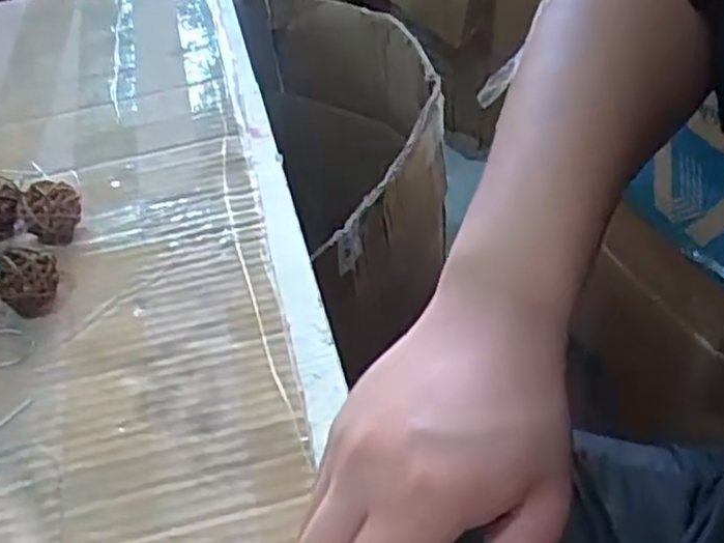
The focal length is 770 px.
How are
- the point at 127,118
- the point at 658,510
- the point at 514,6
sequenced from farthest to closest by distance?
the point at 514,6 → the point at 127,118 → the point at 658,510

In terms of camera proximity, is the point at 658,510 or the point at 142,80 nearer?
the point at 658,510

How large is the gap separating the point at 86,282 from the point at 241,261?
9.5 centimetres

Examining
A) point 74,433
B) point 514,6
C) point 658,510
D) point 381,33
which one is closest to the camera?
point 74,433

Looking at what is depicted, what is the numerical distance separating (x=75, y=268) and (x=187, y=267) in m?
0.070

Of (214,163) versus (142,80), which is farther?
(142,80)

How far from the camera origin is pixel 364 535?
252 millimetres

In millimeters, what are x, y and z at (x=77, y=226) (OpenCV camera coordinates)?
(-184, -29, 491)

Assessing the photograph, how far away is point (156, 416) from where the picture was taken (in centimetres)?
39.9

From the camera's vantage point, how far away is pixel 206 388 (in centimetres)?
40.9

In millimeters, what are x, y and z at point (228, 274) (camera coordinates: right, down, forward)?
(-81, 2, 463)

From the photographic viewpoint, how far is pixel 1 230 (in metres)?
0.483

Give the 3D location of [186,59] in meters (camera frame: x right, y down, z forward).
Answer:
(-0.138, -0.166, 0.601)

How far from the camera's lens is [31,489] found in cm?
37.5

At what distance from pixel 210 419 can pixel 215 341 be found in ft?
0.163

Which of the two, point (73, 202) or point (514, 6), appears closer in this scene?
point (73, 202)

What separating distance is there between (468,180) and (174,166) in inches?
44.48

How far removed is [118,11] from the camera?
641mm

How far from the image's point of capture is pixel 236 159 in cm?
52.7

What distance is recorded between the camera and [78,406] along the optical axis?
0.404 meters

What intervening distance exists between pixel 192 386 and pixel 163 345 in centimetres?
3.4

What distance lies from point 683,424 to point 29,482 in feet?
1.958

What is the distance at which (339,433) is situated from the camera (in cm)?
28.8
